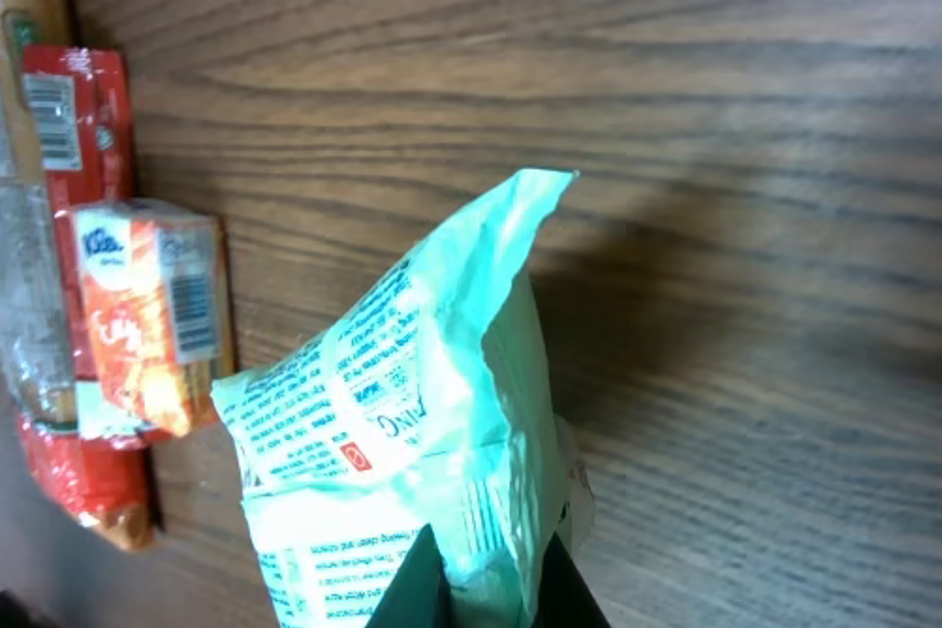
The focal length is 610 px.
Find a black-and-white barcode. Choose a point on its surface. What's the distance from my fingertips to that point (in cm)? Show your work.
Where the fingertips would meet: pixel (499, 560), depth ≈ 9.5 cm
Black-and-white barcode: pixel (47, 87), depth ≈ 21.5 cm
Forward = object depth − fingertip depth = 21.5 − 9.5 = 12.0 cm
Right of the fingertips ≈ -16.1 cm
Down from the fingertips ≈ -12.3 cm
Straight-line distance = √(forward² + right² + down²) = √(12.0² + (-16.1)² + (-12.3)²) = 23.5 cm
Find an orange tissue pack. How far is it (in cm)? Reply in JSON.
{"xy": [149, 245], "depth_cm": 18.9}
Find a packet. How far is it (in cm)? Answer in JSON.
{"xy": [427, 392], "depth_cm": 7.6}
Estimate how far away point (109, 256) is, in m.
0.201
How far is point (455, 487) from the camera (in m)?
0.074
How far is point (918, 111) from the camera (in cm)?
9.7
